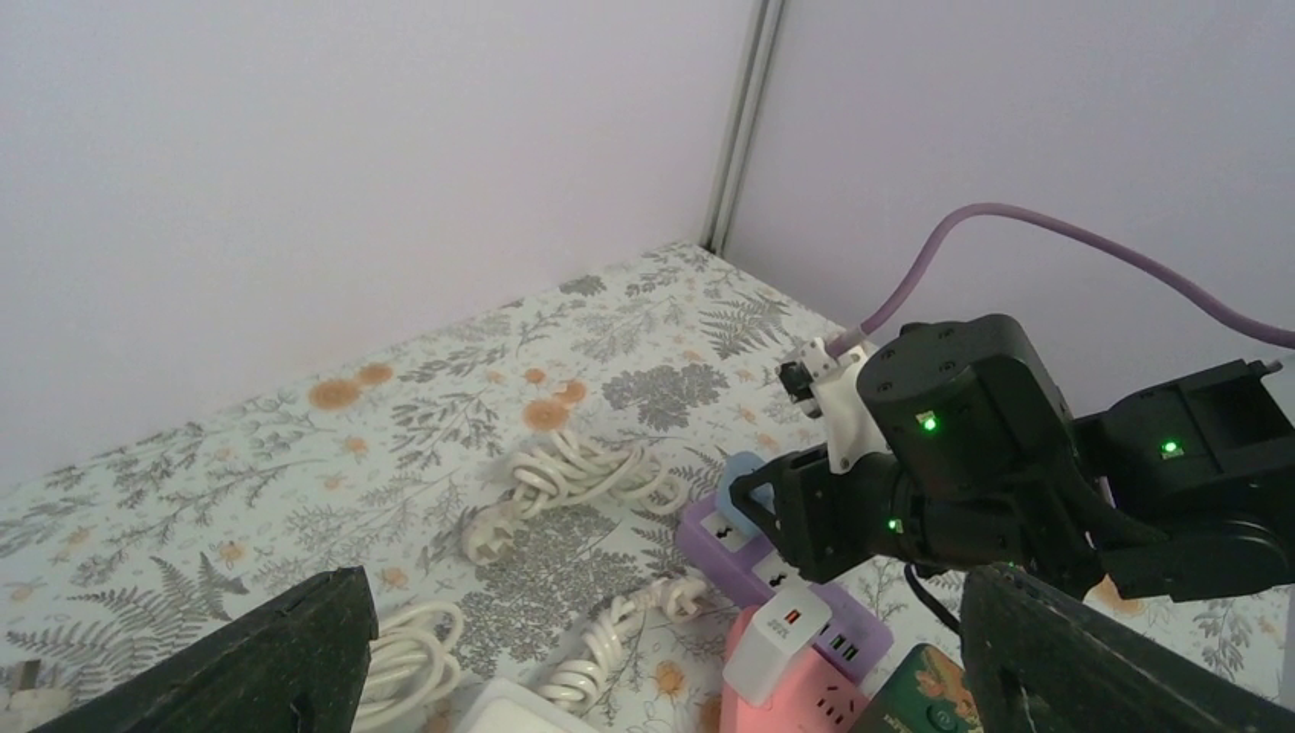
Which sits further from the lens, the light blue plug @ (735, 466) or the white charger @ (793, 617)? Answer: the light blue plug
Before I do anything, I need to know how wide the white charger @ (793, 617) is. In centimetres, please. Answer: about 2.8cm
What's the as-the-crow-flies distance from the white charger @ (793, 617) to the light blue plug @ (735, 466)? In centimetres, please. Answer: about 12.9cm
